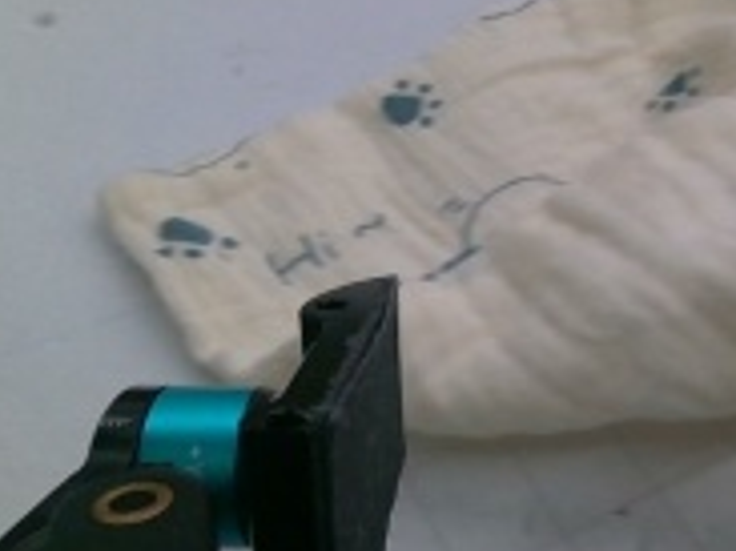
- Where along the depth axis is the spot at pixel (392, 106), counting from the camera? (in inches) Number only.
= 8.7
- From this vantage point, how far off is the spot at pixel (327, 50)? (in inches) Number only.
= 9.8
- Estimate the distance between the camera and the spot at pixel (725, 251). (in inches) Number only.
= 5.1
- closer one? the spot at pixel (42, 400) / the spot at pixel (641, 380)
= spot at pixel (641, 380)
